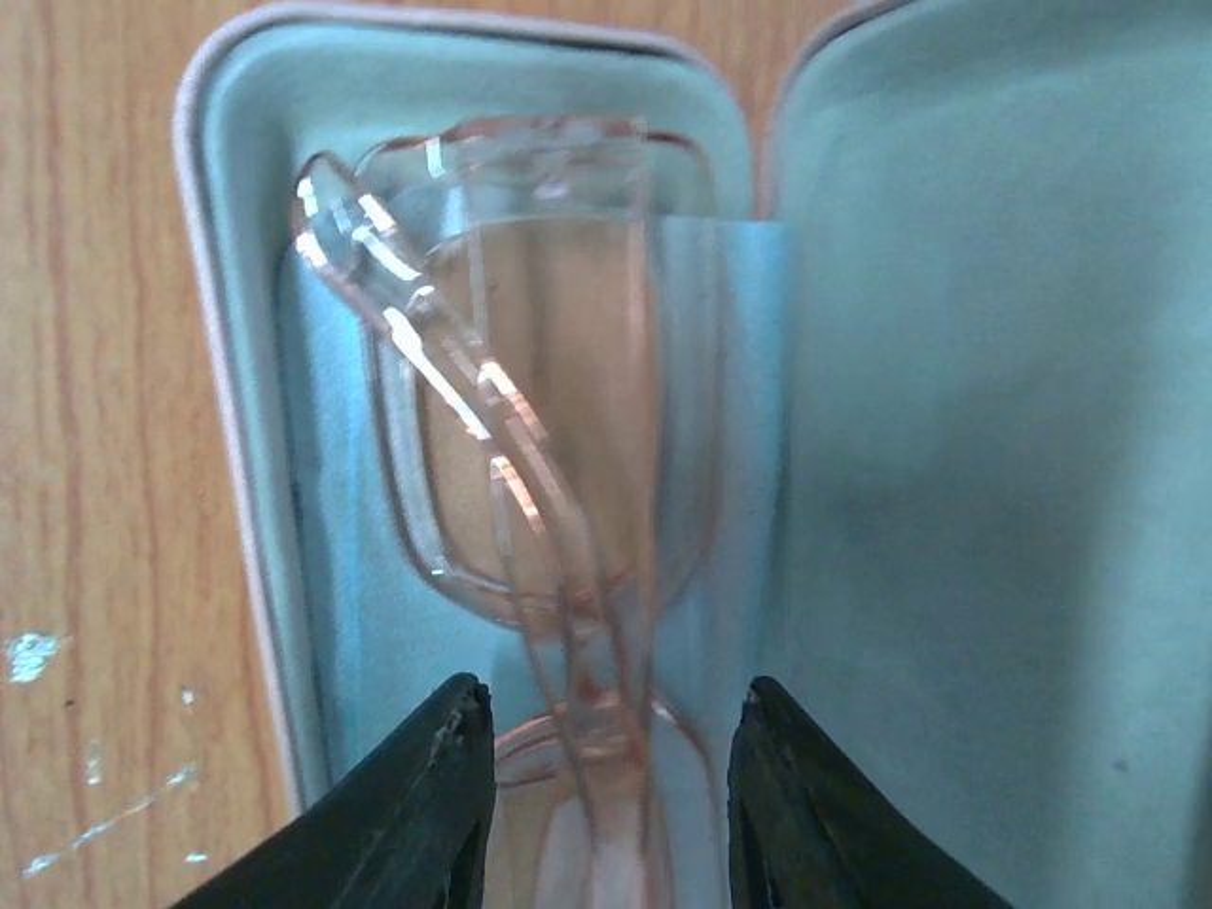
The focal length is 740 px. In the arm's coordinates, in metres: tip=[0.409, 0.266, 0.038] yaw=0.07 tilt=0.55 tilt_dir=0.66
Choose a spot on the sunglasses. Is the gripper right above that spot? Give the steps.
Sunglasses: at (540, 474)
Spot straight below the gripper: (582, 668)
Gap right in the picture ≈ -0.004 m
Gap up in the picture ≈ 0.028 m
Picture right, in the arm's axes = (cos(yaw), sin(yaw)) = (cos(0.07), sin(0.07)) = (0.998, 0.070)
Picture up, in the arm's axes = (-sin(yaw), cos(yaw)) = (-0.070, 0.998)
Move = gap right × picture right + gap up × picture up = -0.004 × (0.998, 0.070) + 0.028 × (-0.070, 0.998) = (-0.006, 0.028) m
Target = tip + move = (0.409, 0.266) + (-0.006, 0.028) = (0.403, 0.294) m
Distance to move = √((-0.006)² + 0.028²) = 0.029 m
Lined up (within 0.02 m)? 0.029 ≥ 0.02, so no
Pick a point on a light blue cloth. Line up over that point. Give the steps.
Light blue cloth: at (748, 379)
Spot straight below the gripper: (582, 668)
Gap right in the picture ≈ 0.021 m
Gap up in the picture ≈ 0.041 m
Picture right, in the arm's axes = (cos(yaw), sin(yaw)) = (cos(0.07), sin(0.07)) = (0.998, 0.070)
Picture up, in the arm's axes = (-sin(yaw), cos(yaw)) = (-0.070, 0.998)
Move = gap right × picture right + gap up × picture up = 0.021 × (0.998, 0.070) + 0.041 × (-0.070, 0.998) = (0.018, 0.042) m
Target = tip + move = (0.409, 0.266) + (0.018, 0.042) = (0.427, 0.308) m
Distance to move = √(0.018² + 0.042²) = 0.046 m
Lined up before the move (within 0.02 m)? 0.046 ≥ 0.02, so no
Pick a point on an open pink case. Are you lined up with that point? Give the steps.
Open pink case: at (256, 379)
Spot straight below the gripper: (582, 668)
Gap right in the picture ≈ -0.038 m
Gap up in the picture ≈ 0.043 m
Picture right, in the arm's axes = (cos(yaw), sin(yaw)) = (cos(0.07), sin(0.07)) = (0.998, 0.070)
Picture up, in the arm's axes = (-sin(yaw), cos(yaw)) = (-0.070, 0.998)
Move = gap right × picture right + gap up × picture up = -0.038 × (0.998, 0.070) + 0.043 × (-0.070, 0.998) = (-0.041, 0.040) m
Target = tip + move = (0.409, 0.266) + (-0.041, 0.040) = (0.368, 0.306) m
Distance to move = √((-0.041)² + 0.040²) = 0.057 m
Lined up (within 0.02 m)? 0.057 ≥ 0.02, so no
